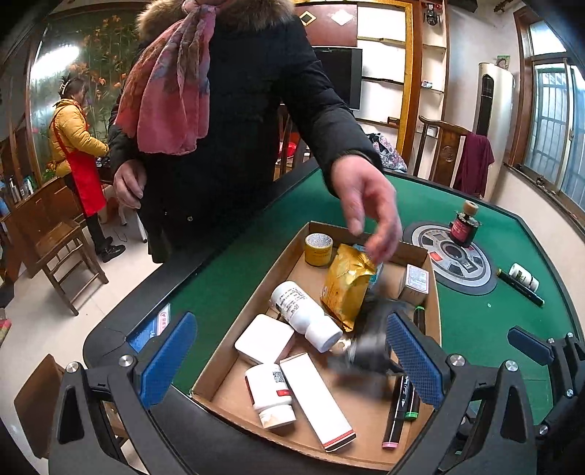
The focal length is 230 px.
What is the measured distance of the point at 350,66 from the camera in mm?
1579

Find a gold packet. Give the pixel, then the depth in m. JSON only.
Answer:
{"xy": [346, 289], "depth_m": 0.219}

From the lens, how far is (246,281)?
30.4cm

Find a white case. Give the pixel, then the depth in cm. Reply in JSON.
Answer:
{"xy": [265, 340], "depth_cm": 20.4}

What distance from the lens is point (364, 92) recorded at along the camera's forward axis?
5.906 ft

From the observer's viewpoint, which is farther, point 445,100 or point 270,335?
point 445,100

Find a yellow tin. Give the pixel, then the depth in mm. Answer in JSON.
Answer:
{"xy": [319, 249], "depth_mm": 308}

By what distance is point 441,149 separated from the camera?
1.08m

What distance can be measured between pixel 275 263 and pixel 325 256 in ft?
0.26

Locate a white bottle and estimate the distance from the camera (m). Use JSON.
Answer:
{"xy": [304, 314], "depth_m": 0.210}

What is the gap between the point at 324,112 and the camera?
37.0cm

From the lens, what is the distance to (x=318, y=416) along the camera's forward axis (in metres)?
0.14

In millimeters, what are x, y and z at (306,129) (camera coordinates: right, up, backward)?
(30, 235, -408)

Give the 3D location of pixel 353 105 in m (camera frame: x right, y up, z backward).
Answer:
(0.599, 1.371, -1.827)

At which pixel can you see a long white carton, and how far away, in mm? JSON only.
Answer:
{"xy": [316, 402], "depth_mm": 151}

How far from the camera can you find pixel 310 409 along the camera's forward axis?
147 mm

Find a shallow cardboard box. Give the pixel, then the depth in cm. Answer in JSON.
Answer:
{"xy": [260, 291], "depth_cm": 24.6}

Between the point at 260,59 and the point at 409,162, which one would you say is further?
the point at 409,162

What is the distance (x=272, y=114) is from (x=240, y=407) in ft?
1.72

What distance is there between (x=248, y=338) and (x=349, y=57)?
2370mm

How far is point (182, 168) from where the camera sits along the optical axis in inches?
14.72

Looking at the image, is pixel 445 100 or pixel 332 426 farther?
pixel 445 100

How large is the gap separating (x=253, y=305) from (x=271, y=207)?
286mm
